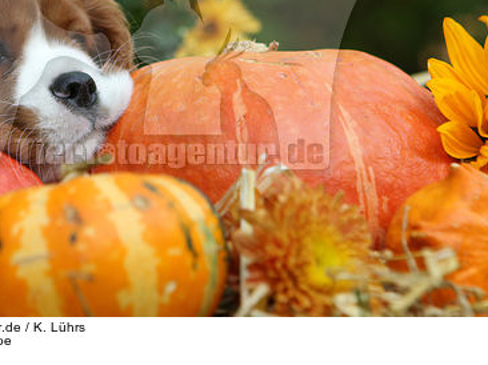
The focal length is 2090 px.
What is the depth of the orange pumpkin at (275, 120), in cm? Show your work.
Opposite edges: (133, 91), (450, 165)
Real size ≈ 16.3 cm
Apparent size = √((450 - 133)² + (165 - 91)²) = 326 px
Depth = focal length · real size / apparent size = 2090 · 16.3 / 326 = 104.5 cm
